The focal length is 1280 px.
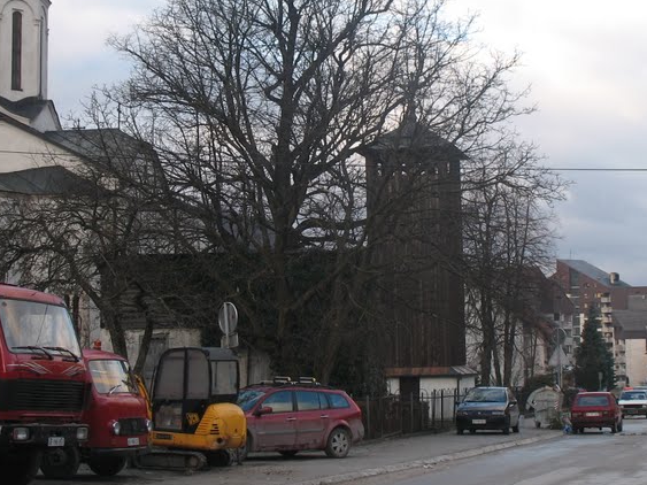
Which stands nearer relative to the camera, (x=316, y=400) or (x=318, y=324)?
(x=316, y=400)

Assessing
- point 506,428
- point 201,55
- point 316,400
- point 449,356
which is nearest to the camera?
point 316,400

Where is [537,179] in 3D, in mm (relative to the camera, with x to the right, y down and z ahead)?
(5956, -1744, 35309)

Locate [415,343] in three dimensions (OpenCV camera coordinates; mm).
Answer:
(4011, 4378, 55659)

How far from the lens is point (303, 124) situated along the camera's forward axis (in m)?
34.8

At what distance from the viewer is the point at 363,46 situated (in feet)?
117

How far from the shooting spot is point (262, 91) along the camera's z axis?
35695 millimetres

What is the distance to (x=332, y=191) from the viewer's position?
36.1 m

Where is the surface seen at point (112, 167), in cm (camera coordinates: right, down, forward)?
(-578, -207, 3515)

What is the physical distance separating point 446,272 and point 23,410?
810 inches

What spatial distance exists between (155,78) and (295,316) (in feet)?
25.9

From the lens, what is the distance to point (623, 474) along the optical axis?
2327 cm

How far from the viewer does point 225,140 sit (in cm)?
3525

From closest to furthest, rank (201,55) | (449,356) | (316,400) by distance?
1. (316,400)
2. (201,55)
3. (449,356)

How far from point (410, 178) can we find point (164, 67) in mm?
7443

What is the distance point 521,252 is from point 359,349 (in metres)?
8.11

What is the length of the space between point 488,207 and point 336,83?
19.3 ft

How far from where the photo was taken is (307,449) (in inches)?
1135

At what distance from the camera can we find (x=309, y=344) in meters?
36.7

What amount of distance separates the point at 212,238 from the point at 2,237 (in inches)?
229

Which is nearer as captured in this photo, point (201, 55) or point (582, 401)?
point (201, 55)

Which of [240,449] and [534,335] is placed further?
[534,335]

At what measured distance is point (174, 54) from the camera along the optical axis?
35.2 meters
